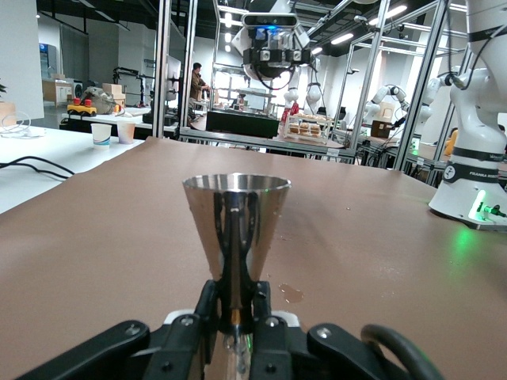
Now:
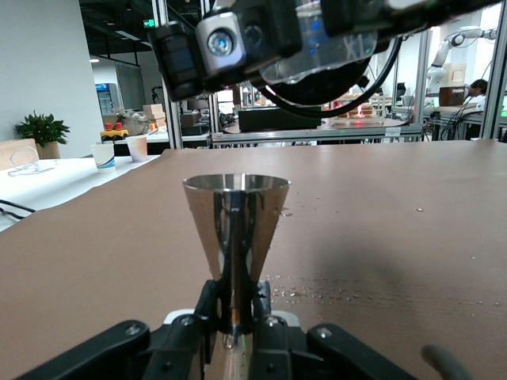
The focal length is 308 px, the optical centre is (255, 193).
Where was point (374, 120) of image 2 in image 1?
[319, 140]
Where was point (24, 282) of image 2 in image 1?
[111, 219]
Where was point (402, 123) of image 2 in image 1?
[341, 147]
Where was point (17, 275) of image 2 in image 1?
[102, 215]
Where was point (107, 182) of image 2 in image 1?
[112, 158]
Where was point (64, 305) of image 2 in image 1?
[151, 233]
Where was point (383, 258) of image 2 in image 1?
[327, 231]
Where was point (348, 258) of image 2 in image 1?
[308, 228]
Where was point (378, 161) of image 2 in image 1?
[322, 175]
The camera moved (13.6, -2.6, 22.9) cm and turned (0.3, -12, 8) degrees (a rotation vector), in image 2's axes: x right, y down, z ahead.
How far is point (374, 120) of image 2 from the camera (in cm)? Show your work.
Match in image 1: (319, 140)
Lens distortion: small
Without the rotation = (319, 140) rotated by (-0.3, 12, -8) degrees = (381, 125)
Shift in x = 381 - 374 = 7 px, too small to triangulate
Depth by eye ≈ 192.4 cm
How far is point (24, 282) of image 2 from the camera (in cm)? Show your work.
Match in image 1: (111, 219)
Lens distortion: small
Without the rotation = (111, 219) rotated by (-0.3, 12, -8) degrees = (188, 233)
Shift in x = 188 - 24 = 164 px
Pixels from centre = 188 - 255 = -67 px
Depth = (focal length · move right - pixels from centre · move ahead) / shift = (308 · 13.6 - (-67) · 22.9) / 164 = (4188.8 - (-1534.3)) / 164 = 5723.1 / 164 = 34.9 cm
